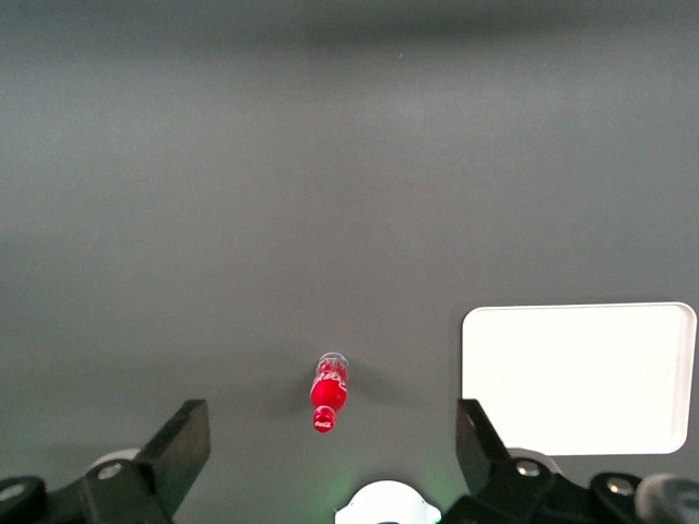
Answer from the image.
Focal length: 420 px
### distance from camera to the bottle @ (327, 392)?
Estimated at 58.6 cm.

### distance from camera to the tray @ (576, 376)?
Estimated at 70.5 cm.

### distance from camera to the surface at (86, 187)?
Estimated at 67.8 cm.

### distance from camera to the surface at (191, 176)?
Estimated at 67.3 cm.

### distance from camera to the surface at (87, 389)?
Estimated at 72.5 cm.

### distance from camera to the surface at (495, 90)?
Estimated at 64.4 cm.

